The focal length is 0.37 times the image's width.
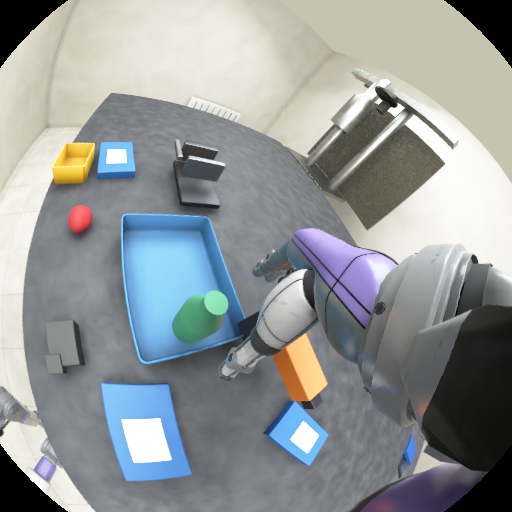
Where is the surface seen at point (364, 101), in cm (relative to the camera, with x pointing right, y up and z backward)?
(71.7, 102.1, -82.6)

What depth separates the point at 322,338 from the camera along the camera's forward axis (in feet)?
1.325

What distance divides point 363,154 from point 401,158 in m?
0.299

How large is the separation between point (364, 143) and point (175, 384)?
1.692m

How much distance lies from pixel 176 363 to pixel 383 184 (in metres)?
1.487

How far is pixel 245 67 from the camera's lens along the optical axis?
1462 millimetres

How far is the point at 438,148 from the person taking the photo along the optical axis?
900mm

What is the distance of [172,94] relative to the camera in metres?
1.480

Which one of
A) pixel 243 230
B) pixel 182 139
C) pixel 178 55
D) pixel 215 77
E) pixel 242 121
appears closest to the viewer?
pixel 243 230

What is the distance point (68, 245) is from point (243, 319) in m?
0.306

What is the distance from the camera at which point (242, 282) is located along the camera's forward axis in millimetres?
369

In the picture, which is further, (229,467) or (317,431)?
(317,431)

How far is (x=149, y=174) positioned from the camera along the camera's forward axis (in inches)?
14.90

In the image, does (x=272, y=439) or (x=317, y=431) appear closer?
(x=272, y=439)

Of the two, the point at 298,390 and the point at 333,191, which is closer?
the point at 298,390

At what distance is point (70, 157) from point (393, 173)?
1629 mm

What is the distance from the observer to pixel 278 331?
0.093 meters

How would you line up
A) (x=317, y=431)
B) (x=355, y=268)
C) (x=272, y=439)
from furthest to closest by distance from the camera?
(x=317, y=431) > (x=272, y=439) > (x=355, y=268)

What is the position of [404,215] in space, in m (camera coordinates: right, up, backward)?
(1.268, 0.346, -1.267)

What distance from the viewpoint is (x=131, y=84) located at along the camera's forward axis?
112.9cm

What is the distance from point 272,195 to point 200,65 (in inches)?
81.78

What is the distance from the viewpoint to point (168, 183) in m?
0.398

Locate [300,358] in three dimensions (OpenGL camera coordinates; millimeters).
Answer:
(53, -122, -201)
